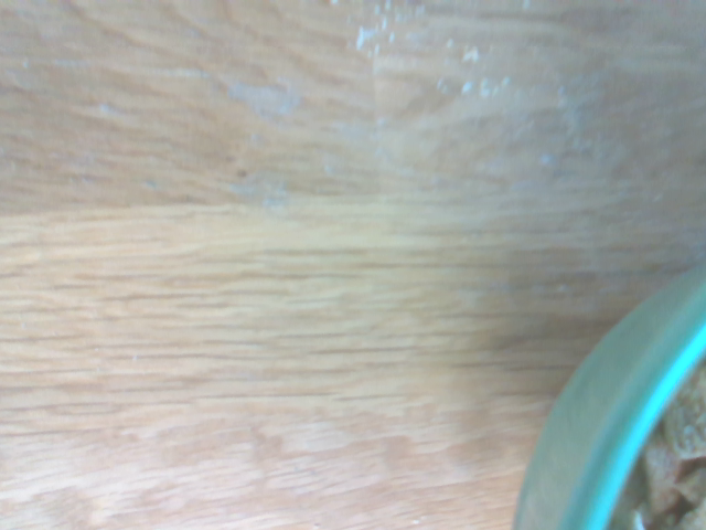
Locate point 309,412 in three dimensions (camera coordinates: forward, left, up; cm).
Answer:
(15.1, 1.0, -3.5)

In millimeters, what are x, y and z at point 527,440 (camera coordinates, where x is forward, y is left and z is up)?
(156, -40, -42)

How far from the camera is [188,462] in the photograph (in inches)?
5.88

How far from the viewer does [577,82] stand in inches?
6.04

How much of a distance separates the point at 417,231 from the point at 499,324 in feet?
0.094

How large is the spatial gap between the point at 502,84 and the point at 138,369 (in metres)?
0.103

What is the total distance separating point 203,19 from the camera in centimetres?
14.5

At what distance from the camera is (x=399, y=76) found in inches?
5.88

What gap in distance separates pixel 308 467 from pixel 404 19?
103 mm

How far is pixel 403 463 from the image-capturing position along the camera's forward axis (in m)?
0.154

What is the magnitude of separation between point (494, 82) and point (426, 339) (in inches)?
2.37

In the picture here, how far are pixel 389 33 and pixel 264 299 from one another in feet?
0.214

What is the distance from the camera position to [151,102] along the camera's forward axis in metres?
0.145

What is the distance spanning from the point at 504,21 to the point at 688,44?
44mm

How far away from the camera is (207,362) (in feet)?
0.487

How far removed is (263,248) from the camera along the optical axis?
14.9cm

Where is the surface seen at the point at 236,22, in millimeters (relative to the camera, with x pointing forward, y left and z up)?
(145, 25, 51)

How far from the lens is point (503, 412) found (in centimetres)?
15.5
